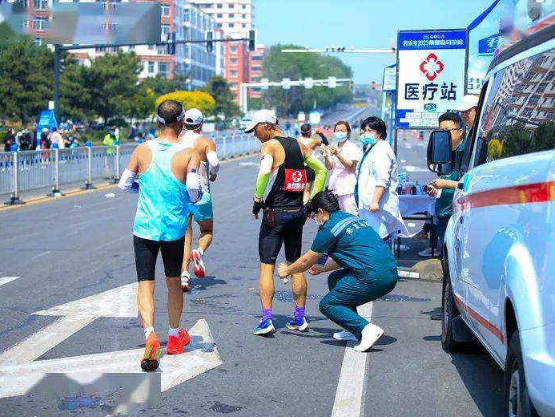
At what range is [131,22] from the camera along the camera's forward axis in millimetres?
15846

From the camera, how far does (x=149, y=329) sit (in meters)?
6.40

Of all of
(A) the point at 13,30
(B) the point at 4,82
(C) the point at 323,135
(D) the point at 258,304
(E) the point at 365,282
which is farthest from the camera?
(B) the point at 4,82

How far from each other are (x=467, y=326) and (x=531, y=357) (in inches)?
109

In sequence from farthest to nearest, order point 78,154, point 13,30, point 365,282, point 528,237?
point 78,154, point 13,30, point 365,282, point 528,237

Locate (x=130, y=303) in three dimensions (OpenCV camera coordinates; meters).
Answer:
(-1.47, 0.95, 8.89)

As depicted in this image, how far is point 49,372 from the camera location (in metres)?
6.17

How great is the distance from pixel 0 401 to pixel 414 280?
621 centimetres

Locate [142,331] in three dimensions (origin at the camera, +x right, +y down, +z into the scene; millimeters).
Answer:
(-1155, 1049, 7578)

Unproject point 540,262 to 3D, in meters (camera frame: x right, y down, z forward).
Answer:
(1.16, 0.24, 3.91)

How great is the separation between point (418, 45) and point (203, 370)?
8.15 m

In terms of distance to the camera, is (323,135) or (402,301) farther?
(323,135)

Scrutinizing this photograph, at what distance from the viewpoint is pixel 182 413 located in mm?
5383

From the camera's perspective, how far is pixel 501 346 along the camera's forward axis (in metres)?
4.87

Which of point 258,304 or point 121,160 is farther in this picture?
point 121,160

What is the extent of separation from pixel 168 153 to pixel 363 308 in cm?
321

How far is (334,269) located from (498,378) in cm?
177

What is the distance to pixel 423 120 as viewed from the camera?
43.6 feet

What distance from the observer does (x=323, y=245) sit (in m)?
7.01

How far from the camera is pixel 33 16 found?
12.4 meters

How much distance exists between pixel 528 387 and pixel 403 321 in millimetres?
4296

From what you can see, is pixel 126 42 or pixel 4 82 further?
pixel 4 82

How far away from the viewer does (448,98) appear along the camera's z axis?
1339cm
